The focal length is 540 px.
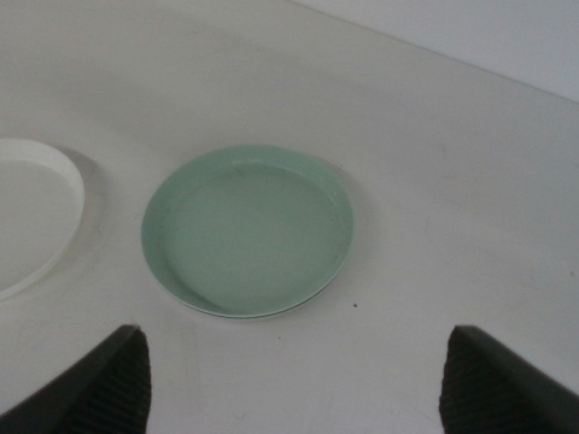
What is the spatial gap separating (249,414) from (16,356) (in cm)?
19.5

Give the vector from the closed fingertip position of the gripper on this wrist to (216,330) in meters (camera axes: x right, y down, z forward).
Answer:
(-0.062, 0.062, 0.326)

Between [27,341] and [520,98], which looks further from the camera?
[520,98]

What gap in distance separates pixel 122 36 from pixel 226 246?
1.108 ft

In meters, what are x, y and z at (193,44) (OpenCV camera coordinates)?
(-0.116, -0.209, 0.655)

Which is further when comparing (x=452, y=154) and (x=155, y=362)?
(x=452, y=154)

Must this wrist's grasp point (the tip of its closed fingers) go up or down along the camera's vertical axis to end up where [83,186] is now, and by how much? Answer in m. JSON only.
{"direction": "up", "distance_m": 0.060}

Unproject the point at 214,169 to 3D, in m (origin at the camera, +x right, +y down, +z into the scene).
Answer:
(-0.073, -0.046, 0.528)

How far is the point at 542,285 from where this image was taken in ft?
1.539

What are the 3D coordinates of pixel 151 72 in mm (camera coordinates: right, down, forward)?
(-159, -166, 623)

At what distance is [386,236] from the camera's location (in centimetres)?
49.8

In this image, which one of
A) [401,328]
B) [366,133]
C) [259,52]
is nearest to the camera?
[401,328]

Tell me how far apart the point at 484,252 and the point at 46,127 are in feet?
1.493

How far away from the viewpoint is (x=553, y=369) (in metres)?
0.426

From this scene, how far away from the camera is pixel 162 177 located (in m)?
0.535

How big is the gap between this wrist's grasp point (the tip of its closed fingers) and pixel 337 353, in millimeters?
325

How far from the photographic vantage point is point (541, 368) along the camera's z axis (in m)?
0.427

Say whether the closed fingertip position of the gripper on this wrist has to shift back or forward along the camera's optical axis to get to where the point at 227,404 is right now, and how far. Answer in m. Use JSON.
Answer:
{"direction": "forward", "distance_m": 0.292}

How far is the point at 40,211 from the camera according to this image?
50.7cm

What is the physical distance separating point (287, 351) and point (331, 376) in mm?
39

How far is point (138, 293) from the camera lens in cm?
46.4

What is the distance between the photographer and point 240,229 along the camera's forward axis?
0.494m

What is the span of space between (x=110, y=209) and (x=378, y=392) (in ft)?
0.955

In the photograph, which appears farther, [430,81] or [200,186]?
[430,81]

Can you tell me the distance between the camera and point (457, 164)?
1.802 ft

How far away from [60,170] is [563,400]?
0.522 m

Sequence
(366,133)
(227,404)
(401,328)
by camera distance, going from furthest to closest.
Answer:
(366,133), (401,328), (227,404)
